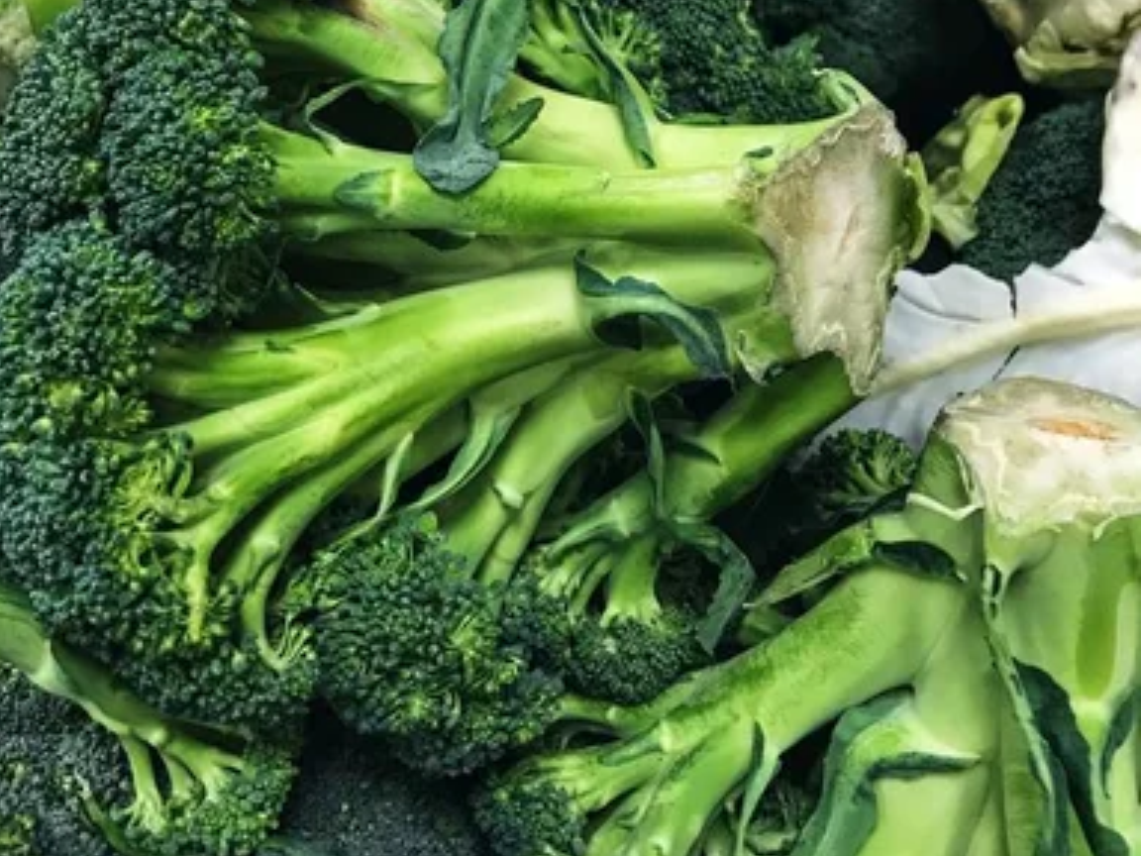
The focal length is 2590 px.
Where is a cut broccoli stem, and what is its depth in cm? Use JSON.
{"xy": [539, 191], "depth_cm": 46.1}
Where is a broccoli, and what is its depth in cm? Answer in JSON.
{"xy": [310, 230], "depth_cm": 47.0}
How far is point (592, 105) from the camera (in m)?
0.49
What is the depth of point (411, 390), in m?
0.46
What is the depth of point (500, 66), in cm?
46.5
